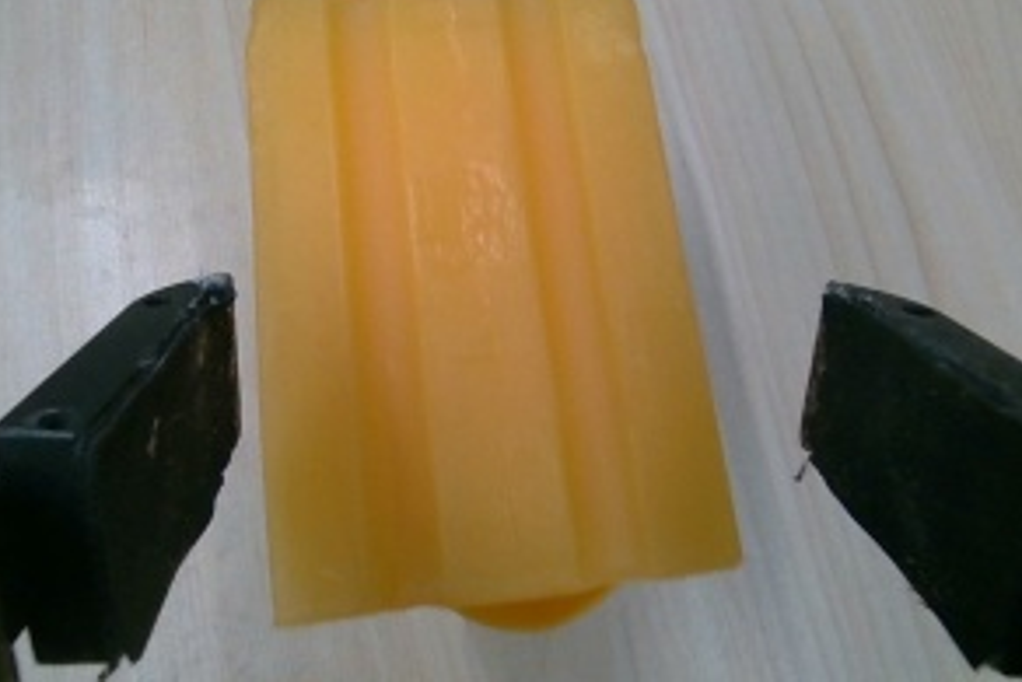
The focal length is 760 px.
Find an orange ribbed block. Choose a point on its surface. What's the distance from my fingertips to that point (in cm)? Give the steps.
Where the fingertips would meet: at (507, 306), depth ~ 11.2 cm
Orange ribbed block: at (495, 470), depth ~ 11.4 cm
Ahead = object depth - fingertip depth = 11.4 - 11.2 = 0.2 cm
Right of the fingertips ~ -0.2 cm
Down from the fingertips ~ 2.5 cm
Straight-line distance = sqrt(ahead**2 + right**2 + down**2) = sqrt(0.2**2 + (-0.2)**2 + 2.5**2) = 2.5 cm
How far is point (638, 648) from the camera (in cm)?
18.9
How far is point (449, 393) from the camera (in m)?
0.117
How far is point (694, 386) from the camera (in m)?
0.119
